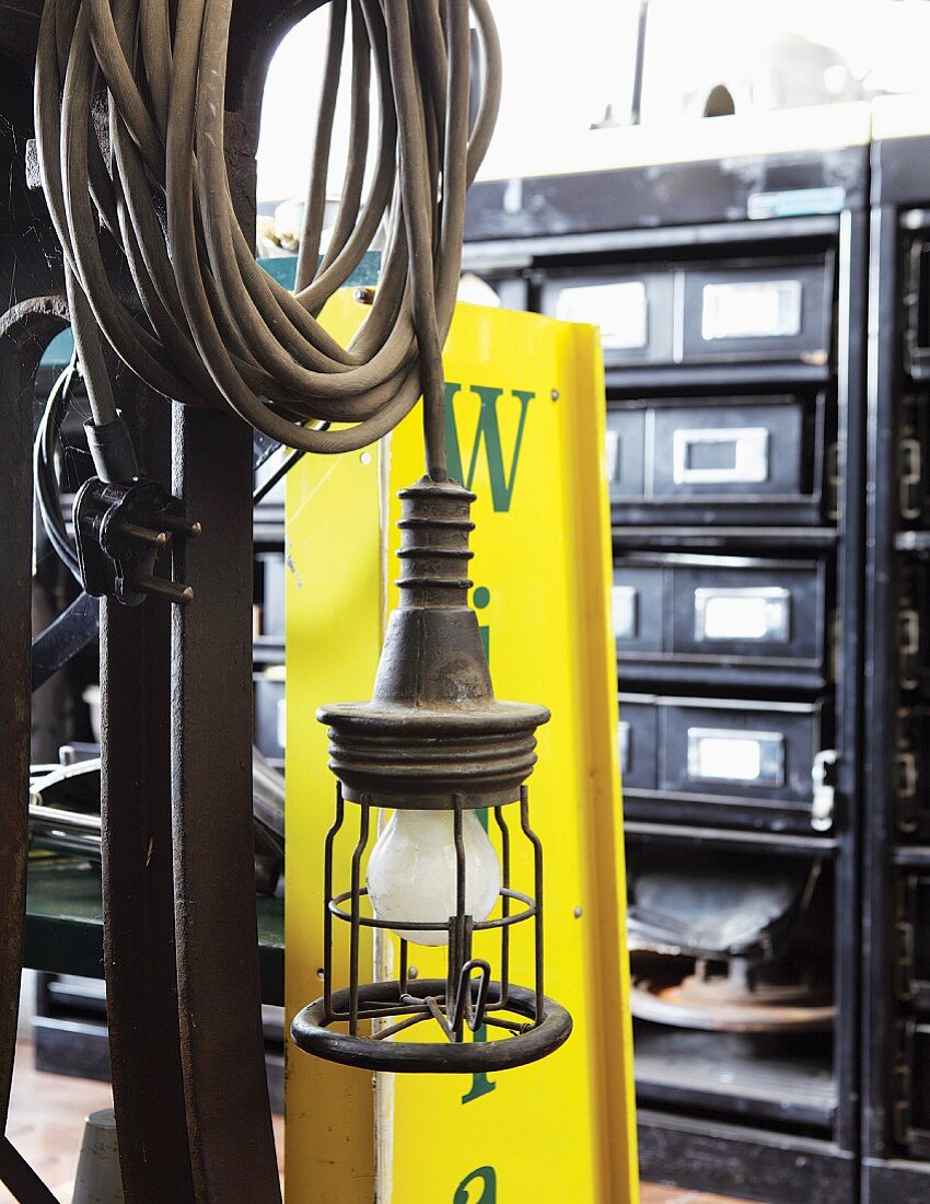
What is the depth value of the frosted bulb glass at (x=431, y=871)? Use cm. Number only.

101.2

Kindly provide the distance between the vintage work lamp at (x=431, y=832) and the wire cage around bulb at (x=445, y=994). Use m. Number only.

0.116

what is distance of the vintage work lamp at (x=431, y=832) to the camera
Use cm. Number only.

101.8

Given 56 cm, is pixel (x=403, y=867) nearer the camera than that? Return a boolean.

False

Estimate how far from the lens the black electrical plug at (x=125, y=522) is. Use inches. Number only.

43.6

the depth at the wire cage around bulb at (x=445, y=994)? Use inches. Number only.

43.1

